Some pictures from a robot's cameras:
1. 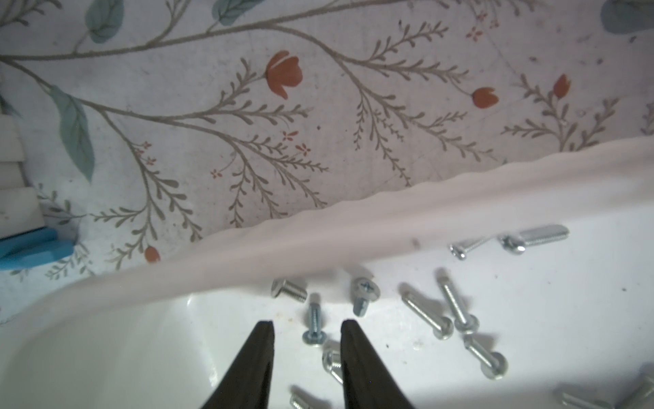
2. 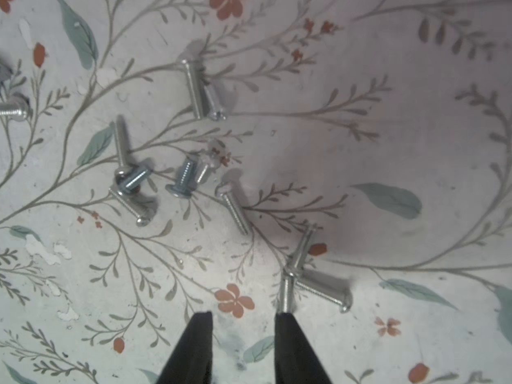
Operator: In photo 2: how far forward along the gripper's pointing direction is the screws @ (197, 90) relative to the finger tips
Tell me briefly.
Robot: Estimated 4.9 cm.
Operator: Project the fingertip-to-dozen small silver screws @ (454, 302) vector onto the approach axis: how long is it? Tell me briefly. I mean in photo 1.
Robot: About 0.9 cm, forward only.
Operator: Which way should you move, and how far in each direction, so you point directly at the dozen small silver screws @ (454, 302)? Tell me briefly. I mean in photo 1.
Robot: 6.2 cm to the right and 0.6 cm up.
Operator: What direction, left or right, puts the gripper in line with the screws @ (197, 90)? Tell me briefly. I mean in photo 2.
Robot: My answer: left.
